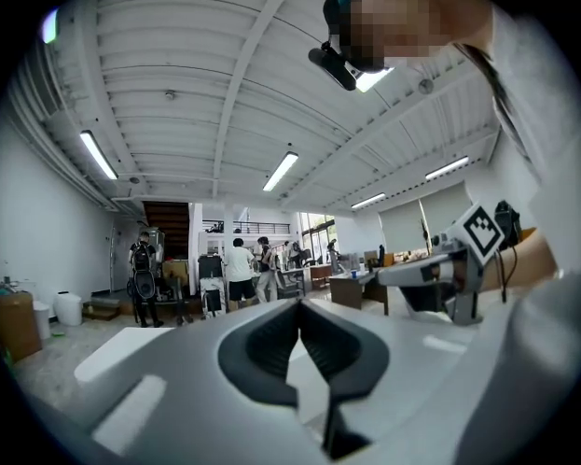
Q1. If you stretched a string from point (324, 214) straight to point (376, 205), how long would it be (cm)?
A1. 182.6

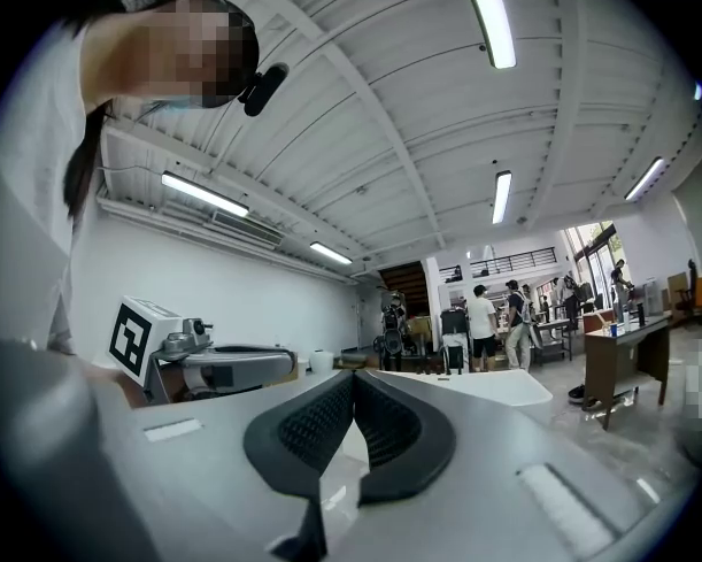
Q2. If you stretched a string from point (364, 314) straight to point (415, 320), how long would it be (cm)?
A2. 214.7

